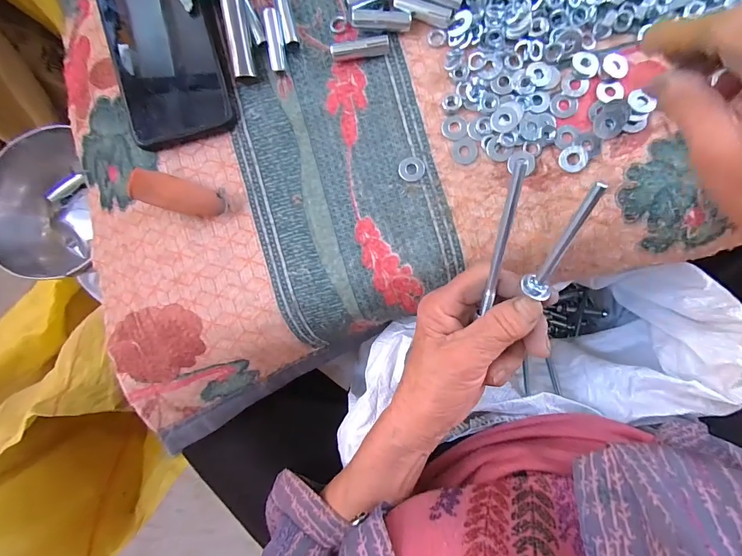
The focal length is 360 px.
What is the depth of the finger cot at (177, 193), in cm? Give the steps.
Edges: (128, 180), (226, 208)
Real size ≈ 7.4 cm
Size in pixels = √((226 - 128)² + (208 - 180)²) = 102 px
Depth = focal length × real size / size in pixels = 360 × 7.4 / 102 = 26.1 cm
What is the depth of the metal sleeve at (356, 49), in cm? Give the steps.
Edges: (330, 54), (389, 44)
Real size ≈ 4.4 cm
Size in pixels = √((389 - 330)² + (54 - 44)²) = 60 px
Depth = focal length × real size / size in pixels = 360 × 4.4 / 60 = 26.4 cm
